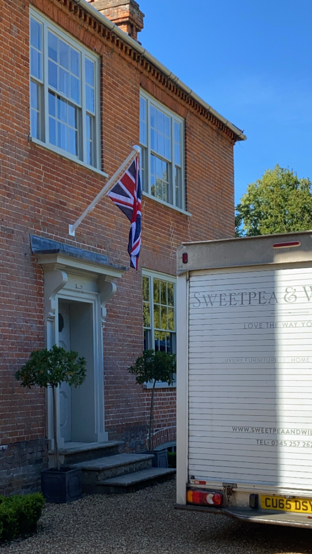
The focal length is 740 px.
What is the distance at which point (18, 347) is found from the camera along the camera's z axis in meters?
10.3

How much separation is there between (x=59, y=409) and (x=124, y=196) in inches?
140

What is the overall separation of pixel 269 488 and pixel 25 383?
13.1 ft

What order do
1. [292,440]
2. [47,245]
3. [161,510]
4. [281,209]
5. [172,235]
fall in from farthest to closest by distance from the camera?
1. [281,209]
2. [172,235]
3. [47,245]
4. [161,510]
5. [292,440]

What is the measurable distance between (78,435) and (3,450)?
2823 mm

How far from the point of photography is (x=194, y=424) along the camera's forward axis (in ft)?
24.8

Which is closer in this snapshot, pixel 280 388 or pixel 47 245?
pixel 280 388

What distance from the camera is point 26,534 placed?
793 cm

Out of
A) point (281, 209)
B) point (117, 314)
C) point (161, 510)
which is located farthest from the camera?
point (281, 209)

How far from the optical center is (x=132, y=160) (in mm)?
11607

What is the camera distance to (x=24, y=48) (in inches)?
439

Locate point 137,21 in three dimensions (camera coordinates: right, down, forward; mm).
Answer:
(-401, -5416, 16157)

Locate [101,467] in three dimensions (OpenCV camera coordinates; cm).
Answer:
(-80, 280, 1061)

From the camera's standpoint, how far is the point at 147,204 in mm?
14870

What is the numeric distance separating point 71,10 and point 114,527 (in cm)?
840

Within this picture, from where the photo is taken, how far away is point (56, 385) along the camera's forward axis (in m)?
9.93

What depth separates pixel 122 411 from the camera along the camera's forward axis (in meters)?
13.2

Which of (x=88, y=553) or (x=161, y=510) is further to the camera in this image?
(x=161, y=510)

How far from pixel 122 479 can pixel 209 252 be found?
463 cm

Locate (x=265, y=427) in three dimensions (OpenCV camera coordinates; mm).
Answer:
(1072, 1481, 7178)

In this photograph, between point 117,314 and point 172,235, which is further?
point 172,235

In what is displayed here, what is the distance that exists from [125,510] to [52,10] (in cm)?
778

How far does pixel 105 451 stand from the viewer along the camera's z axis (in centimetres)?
1200
